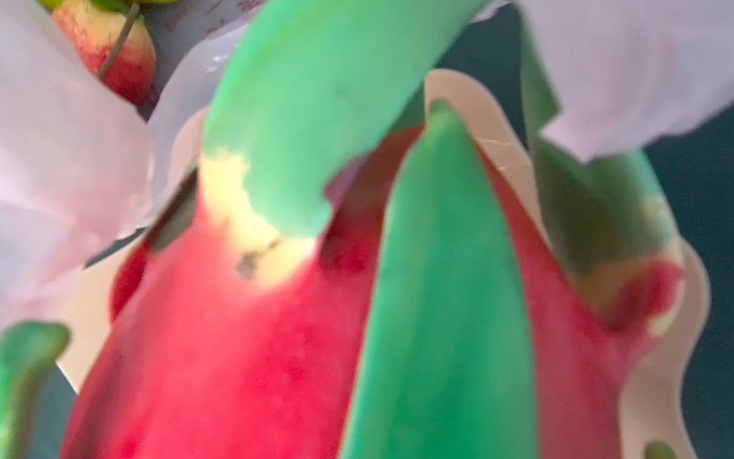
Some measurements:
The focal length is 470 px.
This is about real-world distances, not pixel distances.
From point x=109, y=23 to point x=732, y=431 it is 13.4 inches.
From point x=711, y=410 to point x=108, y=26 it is 12.9 inches.
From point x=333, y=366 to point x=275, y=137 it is 1.1 inches.
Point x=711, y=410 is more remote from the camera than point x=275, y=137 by 6.5 inches.
